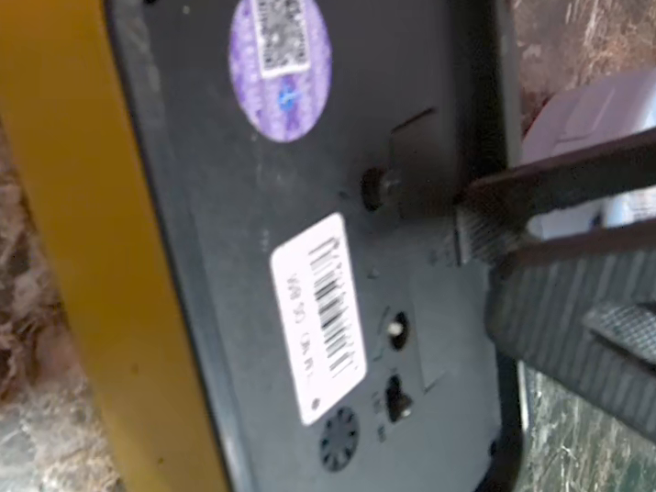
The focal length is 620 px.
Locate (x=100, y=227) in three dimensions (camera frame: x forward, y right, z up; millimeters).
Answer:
(89, -35, 3)

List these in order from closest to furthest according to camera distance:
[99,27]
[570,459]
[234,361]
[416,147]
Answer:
[99,27] < [234,361] < [416,147] < [570,459]

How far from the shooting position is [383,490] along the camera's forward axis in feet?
0.43

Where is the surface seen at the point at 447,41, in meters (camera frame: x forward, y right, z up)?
(0.137, 0.023, 0.039)

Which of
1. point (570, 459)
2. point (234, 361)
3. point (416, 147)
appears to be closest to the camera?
point (234, 361)

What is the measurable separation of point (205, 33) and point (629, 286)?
0.07m

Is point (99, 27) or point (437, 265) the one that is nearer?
point (99, 27)

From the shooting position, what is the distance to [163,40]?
0.08m

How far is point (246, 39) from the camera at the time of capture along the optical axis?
95 millimetres

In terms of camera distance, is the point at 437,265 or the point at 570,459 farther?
the point at 570,459

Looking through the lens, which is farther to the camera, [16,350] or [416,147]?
[416,147]

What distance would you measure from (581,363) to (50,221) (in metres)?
0.09

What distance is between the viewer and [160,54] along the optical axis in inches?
3.26

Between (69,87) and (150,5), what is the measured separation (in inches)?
0.60

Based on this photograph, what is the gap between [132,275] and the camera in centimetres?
8.9

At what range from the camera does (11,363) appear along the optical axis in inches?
4.00

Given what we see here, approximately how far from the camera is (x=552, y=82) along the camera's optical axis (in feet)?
0.90

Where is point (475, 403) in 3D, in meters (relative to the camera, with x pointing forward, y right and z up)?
(0.159, 0.034, -0.036)

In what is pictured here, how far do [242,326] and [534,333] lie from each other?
0.05 metres

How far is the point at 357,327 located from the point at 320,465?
0.03 metres

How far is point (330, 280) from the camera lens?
0.369 feet

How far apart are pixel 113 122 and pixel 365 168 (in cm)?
5.3

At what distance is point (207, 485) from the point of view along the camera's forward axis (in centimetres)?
9.5
